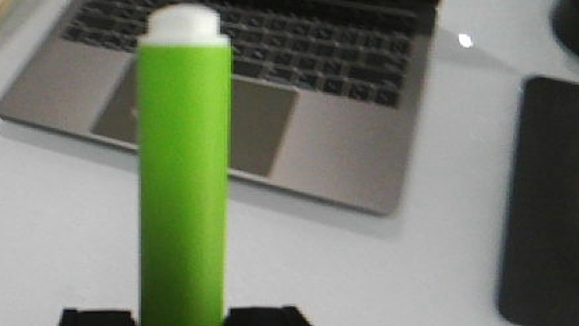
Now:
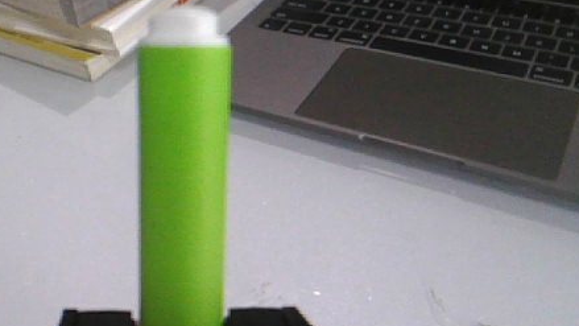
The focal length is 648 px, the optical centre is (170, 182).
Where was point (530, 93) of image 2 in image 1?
[261, 93]
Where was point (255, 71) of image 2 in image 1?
[58, 88]
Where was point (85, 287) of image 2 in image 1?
out of view
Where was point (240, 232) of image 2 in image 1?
[49, 242]
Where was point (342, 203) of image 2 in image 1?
[123, 207]
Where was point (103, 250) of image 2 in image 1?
out of view
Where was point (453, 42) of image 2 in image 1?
hidden
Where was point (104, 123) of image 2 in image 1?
out of view
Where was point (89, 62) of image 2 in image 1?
out of view
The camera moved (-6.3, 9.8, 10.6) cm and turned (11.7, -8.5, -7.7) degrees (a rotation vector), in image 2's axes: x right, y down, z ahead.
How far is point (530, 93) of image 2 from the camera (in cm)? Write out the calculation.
Match in image 1: (261, 93)
Lens distortion: small
Corrected for the turn = (261, 93) rotated by (-11.7, 8.5, 7.7) degrees = (364, 245)
Disparity in x = 364 - 530 = -166 px
Pixels from centre = 364 - 170 = 194 px
Depth = (focal length * move right - pixels from centre * move ahead) / disparity = (648 * (-6.3) - 194 * 10.6) / (-166) = (-4082.4 - 2056.4) / (-166) = -6138.8 / (-166) = 37.0 cm
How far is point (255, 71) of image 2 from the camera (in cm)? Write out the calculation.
Match in image 1: (58, 88)
Lens distortion: small
Corrected for the turn = (58, 88) rotated by (-11.7, 8.5, 7.7) degrees = (160, 214)
Disparity in y = 214 - 71 = 143 px
Pixels from centre = 214 - 182 = 32 px
Depth = (focal length * move down - pixels from centre * move ahead) / disparity = (648 * 9.8 - 32 * 10.6) / 143 = (6350.4 - 339.2) / 143 = 6011.2 / 143 = 42.0 cm
